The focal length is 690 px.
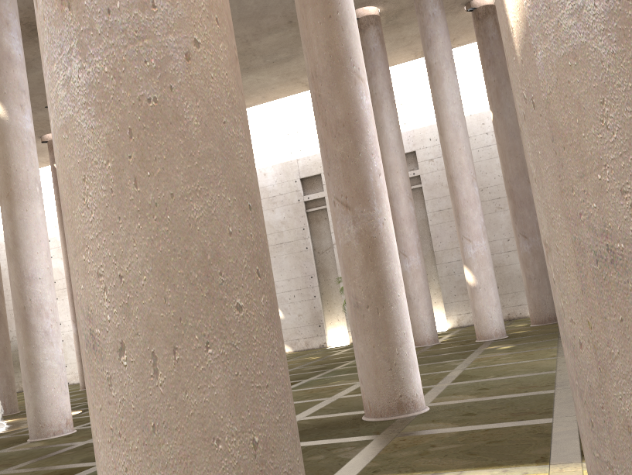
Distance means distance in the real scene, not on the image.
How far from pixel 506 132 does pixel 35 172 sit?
14.5 meters

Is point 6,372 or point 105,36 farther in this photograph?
point 6,372

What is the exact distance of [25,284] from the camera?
1272 centimetres

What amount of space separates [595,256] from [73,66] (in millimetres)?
2114

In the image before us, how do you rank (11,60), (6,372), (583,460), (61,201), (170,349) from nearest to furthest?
(170,349) < (61,201) < (583,460) < (11,60) < (6,372)

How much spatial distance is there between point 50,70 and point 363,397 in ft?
23.1

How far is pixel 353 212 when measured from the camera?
890cm

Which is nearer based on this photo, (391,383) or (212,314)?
(212,314)

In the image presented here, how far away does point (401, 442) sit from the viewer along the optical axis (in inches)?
278

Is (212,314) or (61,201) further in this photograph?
(61,201)

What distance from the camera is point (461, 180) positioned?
62.5 feet

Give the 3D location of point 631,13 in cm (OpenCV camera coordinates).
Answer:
(120, -85, 266)

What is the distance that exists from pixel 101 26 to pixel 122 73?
19 cm

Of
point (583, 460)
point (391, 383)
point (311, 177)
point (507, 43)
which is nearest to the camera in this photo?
point (507, 43)

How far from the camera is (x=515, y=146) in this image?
21801 mm

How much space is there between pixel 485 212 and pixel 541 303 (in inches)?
261

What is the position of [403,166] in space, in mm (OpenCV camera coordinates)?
(2658, -2163, 21035)

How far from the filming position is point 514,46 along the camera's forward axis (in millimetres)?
3003

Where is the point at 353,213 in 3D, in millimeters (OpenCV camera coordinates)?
(479, -309, 8904)

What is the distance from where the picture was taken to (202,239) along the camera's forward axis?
2.45 m

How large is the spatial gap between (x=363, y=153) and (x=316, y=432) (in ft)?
11.8

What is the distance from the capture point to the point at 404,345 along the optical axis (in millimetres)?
8758

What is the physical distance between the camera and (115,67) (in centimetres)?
248
